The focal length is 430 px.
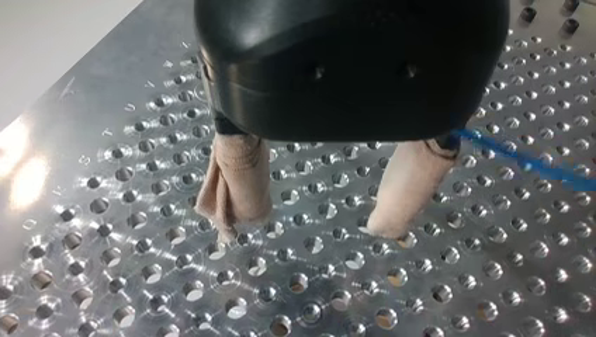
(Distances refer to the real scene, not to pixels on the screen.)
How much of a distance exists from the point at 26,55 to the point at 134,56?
0.065 meters

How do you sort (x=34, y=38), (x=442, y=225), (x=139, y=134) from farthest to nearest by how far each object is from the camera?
(x=34, y=38) > (x=139, y=134) > (x=442, y=225)

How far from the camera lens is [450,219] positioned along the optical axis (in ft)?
0.697

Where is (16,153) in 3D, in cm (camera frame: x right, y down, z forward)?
(-14.6, -1.4, 21.8)

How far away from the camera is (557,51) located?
29.5 centimetres

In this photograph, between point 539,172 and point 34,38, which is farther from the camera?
point 34,38

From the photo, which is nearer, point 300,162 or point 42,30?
point 300,162

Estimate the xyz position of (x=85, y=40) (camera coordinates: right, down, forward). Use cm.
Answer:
(-13.9, -9.0, 27.3)

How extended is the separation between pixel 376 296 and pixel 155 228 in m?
0.106

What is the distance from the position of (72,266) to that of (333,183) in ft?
0.415

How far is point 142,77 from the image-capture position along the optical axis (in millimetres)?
255

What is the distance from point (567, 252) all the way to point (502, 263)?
0.035m

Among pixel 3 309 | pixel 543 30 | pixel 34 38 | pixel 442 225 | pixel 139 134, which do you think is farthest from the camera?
pixel 543 30

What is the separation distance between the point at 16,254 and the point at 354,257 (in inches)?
5.92

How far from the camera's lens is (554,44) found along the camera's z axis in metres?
0.299

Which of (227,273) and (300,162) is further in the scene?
(300,162)

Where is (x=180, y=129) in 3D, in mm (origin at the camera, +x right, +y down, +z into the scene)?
(-67, -29, 234)

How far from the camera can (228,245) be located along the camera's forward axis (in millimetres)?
197

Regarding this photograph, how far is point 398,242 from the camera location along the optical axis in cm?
20.3

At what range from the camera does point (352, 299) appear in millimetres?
186

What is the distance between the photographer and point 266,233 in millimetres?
202

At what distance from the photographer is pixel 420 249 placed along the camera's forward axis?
202 mm

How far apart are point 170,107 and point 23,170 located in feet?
0.261
